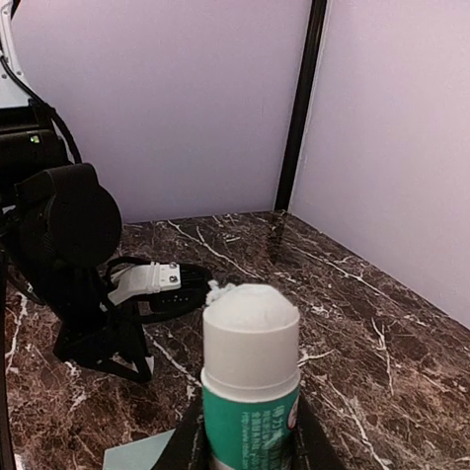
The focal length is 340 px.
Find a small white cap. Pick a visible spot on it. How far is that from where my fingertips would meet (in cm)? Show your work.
Where the fingertips would meet: at (248, 409), depth ≈ 9.4 cm
Small white cap: at (251, 325), depth ≈ 6.6 cm
Ahead = object depth - fingertip depth = 6.6 - 9.4 = -2.8 cm
Right of the fingertips ≈ 0.0 cm
Down from the fingertips ≈ -3.5 cm
Straight-line distance = √(ahead² + right² + down²) = √((-2.8)² + 0.0² + (-3.5)²) = 4.5 cm
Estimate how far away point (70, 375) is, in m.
0.326
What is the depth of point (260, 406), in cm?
6.6
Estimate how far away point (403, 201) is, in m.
0.677
